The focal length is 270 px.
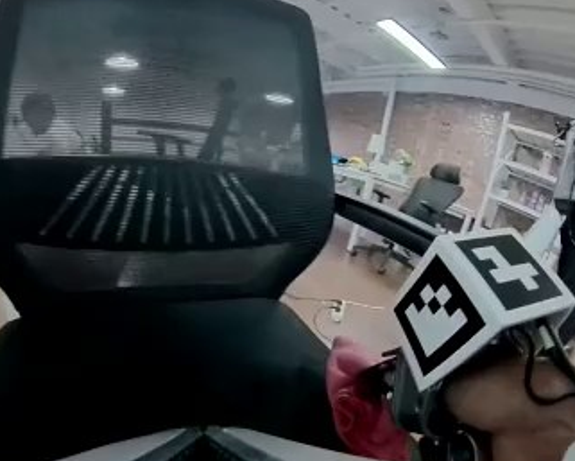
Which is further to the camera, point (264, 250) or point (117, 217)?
point (264, 250)

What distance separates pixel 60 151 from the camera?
0.787ft

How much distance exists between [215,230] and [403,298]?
264mm

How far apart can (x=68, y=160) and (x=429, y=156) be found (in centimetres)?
512.0

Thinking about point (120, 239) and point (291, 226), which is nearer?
point (120, 239)

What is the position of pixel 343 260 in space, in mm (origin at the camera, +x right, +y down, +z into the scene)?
(486, 255, 2452)

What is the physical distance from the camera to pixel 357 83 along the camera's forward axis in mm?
5299

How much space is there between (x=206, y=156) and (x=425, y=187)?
110.94 inches

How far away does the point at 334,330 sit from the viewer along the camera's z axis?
4.250 ft

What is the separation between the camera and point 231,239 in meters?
0.386

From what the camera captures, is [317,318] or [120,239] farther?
[317,318]

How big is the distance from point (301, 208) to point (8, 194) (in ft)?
1.245

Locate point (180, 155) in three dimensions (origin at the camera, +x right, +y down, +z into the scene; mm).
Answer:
(-132, -102, 336)

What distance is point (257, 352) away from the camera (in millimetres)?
348

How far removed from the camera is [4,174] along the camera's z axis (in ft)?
0.633

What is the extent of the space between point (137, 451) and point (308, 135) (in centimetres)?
43.0

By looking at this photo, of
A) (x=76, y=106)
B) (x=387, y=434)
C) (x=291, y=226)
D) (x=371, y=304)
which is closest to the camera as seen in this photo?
(x=387, y=434)

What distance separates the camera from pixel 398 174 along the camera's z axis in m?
2.974

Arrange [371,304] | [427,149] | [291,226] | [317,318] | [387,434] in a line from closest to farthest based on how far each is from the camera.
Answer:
[387,434], [291,226], [317,318], [371,304], [427,149]

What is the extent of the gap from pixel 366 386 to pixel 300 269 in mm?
239

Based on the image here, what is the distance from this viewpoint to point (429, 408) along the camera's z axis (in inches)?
5.57

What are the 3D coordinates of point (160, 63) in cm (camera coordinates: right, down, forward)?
(-14.9, -23.0, 32.1)

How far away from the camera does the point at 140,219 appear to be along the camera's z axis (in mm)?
312
